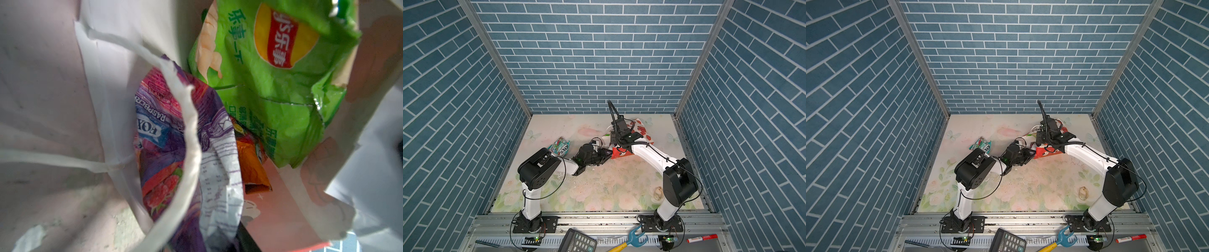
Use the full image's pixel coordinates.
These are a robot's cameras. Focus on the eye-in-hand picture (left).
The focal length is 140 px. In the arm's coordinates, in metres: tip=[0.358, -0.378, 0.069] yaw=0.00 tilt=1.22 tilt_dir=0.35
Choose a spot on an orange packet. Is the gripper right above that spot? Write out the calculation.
Orange packet: pixel (251, 166)
Spot straight below the gripper: (130, 202)
Gap right in the image ~ 0.064 m
Gap up in the image ~ 0.019 m
Image right, in the arm's axes = (cos(yaw), sin(yaw)) = (cos(0.00), sin(0.00)) = (1.000, 0.000)
Image up, in the arm's axes = (-sin(yaw), cos(yaw)) = (0.000, 1.000)
Move = gap right * image right + gap up * image up = 0.064 * (1.000, 0.000) + 0.019 * (0.000, 1.000) = (0.064, 0.019) m
Goal = tip + move = (0.358, -0.378) + (0.064, 0.019) = (0.422, -0.359) m
Length of the move = sqrt(0.064**2 + 0.019**2) = 0.067 m
Lined up (within 0.02 m)? 0.067 >= 0.02, so no
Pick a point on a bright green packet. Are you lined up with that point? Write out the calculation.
Bright green packet: pixel (272, 65)
Spot straight below the gripper: (130, 202)
Gap right in the image ~ 0.033 m
Gap up in the image ~ 0.096 m
Image right, in the arm's axes = (cos(yaw), sin(yaw)) = (cos(0.00), sin(0.00)) = (1.000, 0.000)
Image up, in the arm's axes = (-sin(yaw), cos(yaw)) = (0.000, 1.000)
Move = gap right * image right + gap up * image up = 0.033 * (1.000, 0.000) + 0.096 * (0.000, 1.000) = (0.033, 0.096) m
Goal = tip + move = (0.358, -0.378) + (0.033, 0.096) = (0.391, -0.282) m
Length of the move = sqrt(0.033**2 + 0.096**2) = 0.102 m
Lined up (within 0.02 m)? 0.102 >= 0.02, so no
